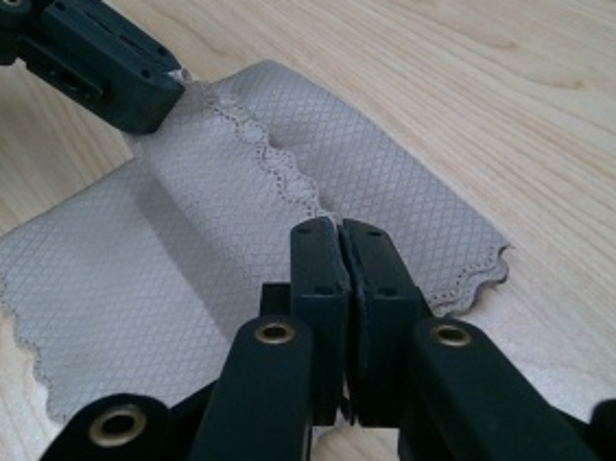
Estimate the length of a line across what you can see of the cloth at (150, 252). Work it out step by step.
Actual span: about 14.5 cm
Edges: (1, 300), (420, 167)
Apparent span = sqrt((420 - 1)^2 + (300 - 167)^2) = 440 px
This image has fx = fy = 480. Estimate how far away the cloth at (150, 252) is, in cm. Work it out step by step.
Depth = focal length * actual span / apparent span = 480 * 14.5 / 440 = 15.8 cm
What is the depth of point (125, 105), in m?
0.140
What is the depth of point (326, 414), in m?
0.076
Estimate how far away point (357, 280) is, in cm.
8.0
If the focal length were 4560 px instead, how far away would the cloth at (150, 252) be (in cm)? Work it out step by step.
Depth = focal length * actual span / apparent span = 4560 * 14.5 / 440 = 150.3 cm
